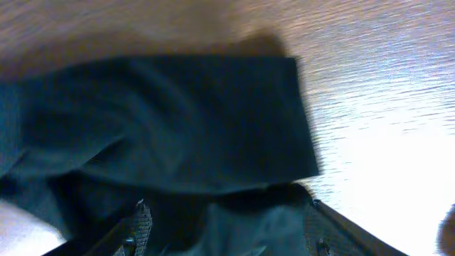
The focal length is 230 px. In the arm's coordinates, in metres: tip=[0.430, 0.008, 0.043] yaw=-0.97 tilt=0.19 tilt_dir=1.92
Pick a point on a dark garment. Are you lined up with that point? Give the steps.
Dark garment: at (155, 128)
Where the gripper would land: (238, 161)
Error right in the picture ≈ -0.049 m
Error up in the picture ≈ 0.017 m
Picture right, in the arm's axes = (cos(yaw), sin(yaw)) = (cos(-0.97), sin(-0.97)) = (0.565, -0.825)
Picture up, in the arm's axes = (-sin(yaw), cos(yaw)) = (0.825, 0.565)
Move = error right * picture right + error up * picture up = -0.049 * (0.565, -0.825) + 0.017 * (0.825, 0.565) = (-0.014, 0.050) m
Target = tip + move = (0.430, 0.008) + (-0.014, 0.050) = (0.416, 0.058) m
Distance to move = sqrt((-0.014)^2 + 0.050^2) = 0.052 m
Lined up (within 0.02 m)? 0.052 >= 0.02, so no
